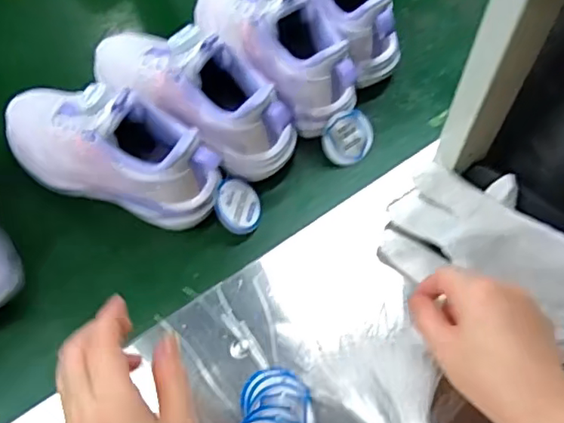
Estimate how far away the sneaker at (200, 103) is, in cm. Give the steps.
Edge pixels: (109, 36), (287, 163)
Actual span across the line of sight ~ 20.2 cm
Span in the image = sqrt((287 - 109)**2 + (163 - 36)**2) = 219 px
Focal length ~ 560 px
Depth = focal length * actual span / span in the image = 560 * 20.2 / 219 = 51.7 cm
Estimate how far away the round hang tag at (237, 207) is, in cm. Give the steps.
Edge pixels: (237, 178), (237, 235)
Actual span across the line of sight ~ 5.2 cm
Span in the image = 235 - 178 = 57 px
Depth = focal length * actual span / span in the image = 560 * 5.2 / 57 = 51.1 cm
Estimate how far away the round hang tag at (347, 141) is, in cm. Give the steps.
Edge pixels: (348, 110), (348, 166)
Actual span across the line of sight ~ 5.4 cm
Span in the image = 166 - 110 = 56 px
Depth = focal length * actual span / span in the image = 560 * 5.4 / 56 = 54.0 cm
